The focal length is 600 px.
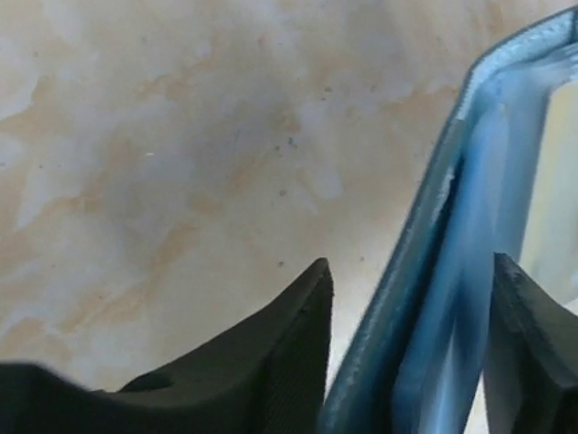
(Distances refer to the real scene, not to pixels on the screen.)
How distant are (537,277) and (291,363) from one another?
0.094m

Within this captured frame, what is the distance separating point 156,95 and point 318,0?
0.078 metres

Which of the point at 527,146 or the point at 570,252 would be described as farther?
the point at 570,252

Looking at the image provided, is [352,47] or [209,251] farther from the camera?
[352,47]

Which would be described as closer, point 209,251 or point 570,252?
point 570,252

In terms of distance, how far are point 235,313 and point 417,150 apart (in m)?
0.106

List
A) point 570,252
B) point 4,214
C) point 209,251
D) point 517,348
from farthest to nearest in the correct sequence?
point 209,251
point 4,214
point 570,252
point 517,348

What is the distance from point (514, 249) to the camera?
0.143 meters

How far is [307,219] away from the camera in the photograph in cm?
23.3

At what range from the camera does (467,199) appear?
0.117 metres

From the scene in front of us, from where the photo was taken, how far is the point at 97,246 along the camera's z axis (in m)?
0.199

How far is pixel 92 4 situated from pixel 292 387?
0.517ft

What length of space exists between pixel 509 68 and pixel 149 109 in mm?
128

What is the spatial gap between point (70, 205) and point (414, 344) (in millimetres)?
126

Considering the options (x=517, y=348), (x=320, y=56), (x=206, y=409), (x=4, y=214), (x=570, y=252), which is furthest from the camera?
(x=320, y=56)

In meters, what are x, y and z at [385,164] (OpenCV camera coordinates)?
(0.041, -0.022, 0.252)

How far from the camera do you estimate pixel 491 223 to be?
129 millimetres

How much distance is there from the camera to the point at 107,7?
0.204 meters

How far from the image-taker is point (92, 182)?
0.199 metres

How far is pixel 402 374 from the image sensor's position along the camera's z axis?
0.357 ft

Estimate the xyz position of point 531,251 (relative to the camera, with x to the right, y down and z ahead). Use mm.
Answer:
(62, 9, 147)

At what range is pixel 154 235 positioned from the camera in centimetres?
20.7

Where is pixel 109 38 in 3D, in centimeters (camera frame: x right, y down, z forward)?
(-5.6, -5.7, 20.3)
